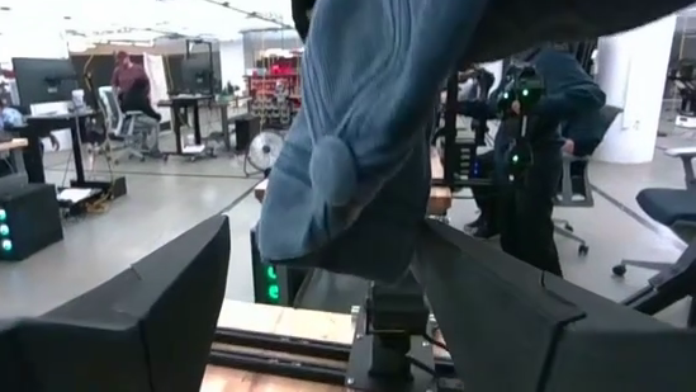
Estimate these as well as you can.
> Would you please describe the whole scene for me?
A piece of blue ribbed fabric hangs in front of the camera, between two dark gripper jaws. Behind it is a bright, open workspace with a grey floor, desks, monitors and office chairs. A few people can be seen in the background, along with equipment showing green lights.
> Camera distance of the point seen at (x=393, y=102), in inches? Roughly is fine. Tell me briefly.
The camera is 4 inches from the point seen at (x=393, y=102).
> Left or right of the claw is the point seen at (x=393, y=102)? Tell me briefly.
From what I can see, right.
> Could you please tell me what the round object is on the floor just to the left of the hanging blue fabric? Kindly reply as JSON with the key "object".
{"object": "fan"}
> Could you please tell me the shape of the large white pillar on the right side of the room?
A cylinder
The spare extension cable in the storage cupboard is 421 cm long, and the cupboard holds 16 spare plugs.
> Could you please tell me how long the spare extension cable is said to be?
421 cm
